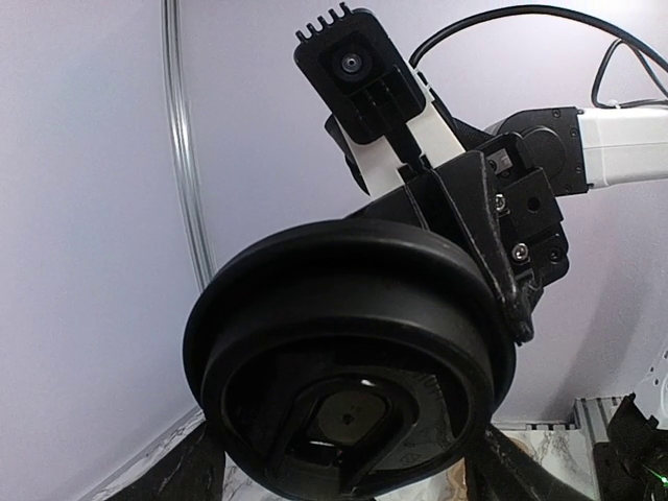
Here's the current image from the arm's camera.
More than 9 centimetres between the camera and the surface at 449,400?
No.

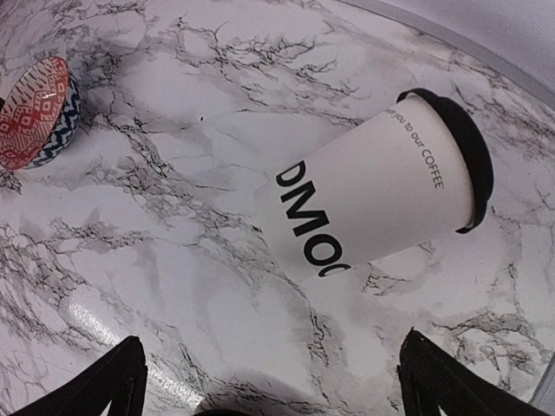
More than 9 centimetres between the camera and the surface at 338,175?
Yes.

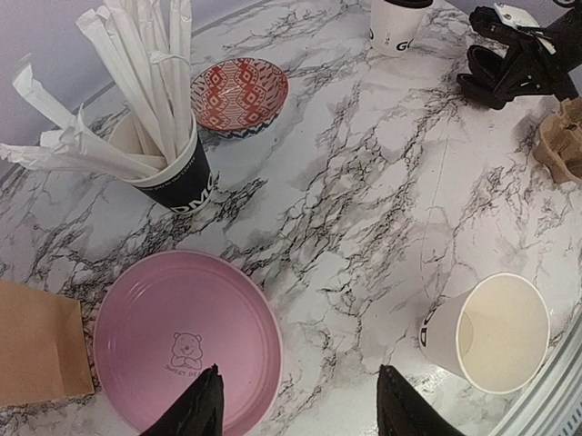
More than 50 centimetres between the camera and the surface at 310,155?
No.

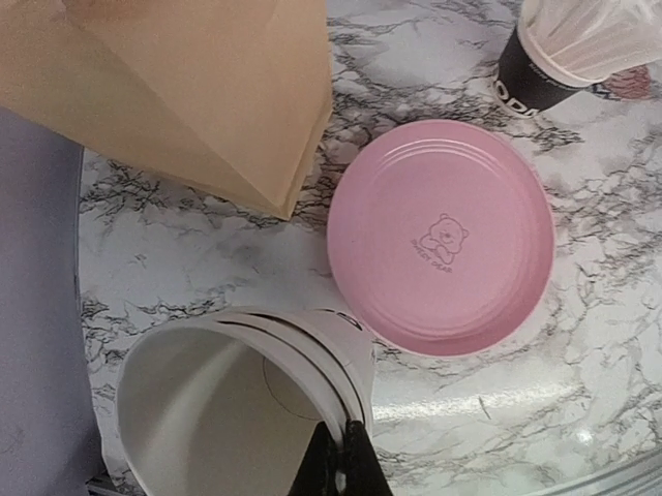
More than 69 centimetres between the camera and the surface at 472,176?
No.

